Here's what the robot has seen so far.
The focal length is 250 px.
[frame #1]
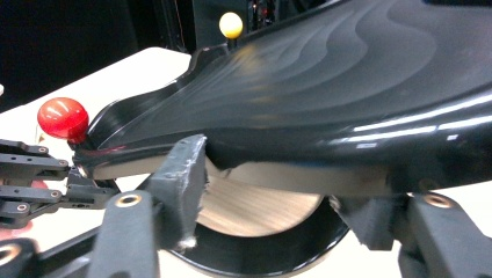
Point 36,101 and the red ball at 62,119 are 15 inches apart.
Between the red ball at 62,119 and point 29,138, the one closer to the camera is the red ball at 62,119.
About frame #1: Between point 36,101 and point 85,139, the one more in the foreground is point 85,139.
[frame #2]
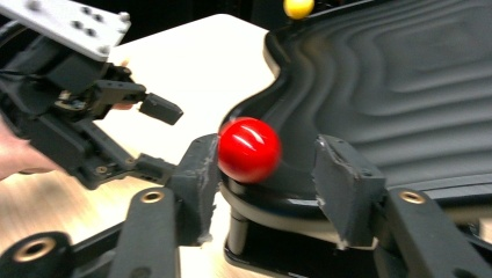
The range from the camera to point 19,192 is 10 inches.
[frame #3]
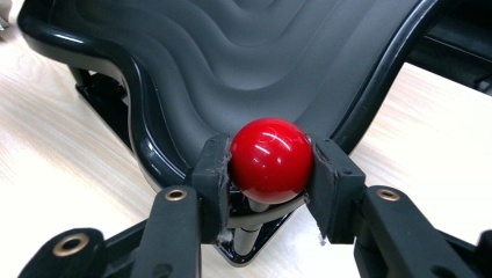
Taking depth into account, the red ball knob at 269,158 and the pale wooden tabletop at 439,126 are 13 inches apart.
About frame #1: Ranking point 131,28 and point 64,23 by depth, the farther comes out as point 131,28.
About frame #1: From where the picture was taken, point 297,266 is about 9 inches away.
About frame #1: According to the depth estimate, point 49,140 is 15 inches from the camera.
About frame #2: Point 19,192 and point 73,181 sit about 2 inches from each other.
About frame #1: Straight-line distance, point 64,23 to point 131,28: 13 inches.
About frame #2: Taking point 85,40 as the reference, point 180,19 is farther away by 47 inches.
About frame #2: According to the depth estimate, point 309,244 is 9 inches from the camera.
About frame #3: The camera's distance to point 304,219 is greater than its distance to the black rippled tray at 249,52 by 2 inches.
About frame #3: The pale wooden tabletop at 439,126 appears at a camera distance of 12 inches.
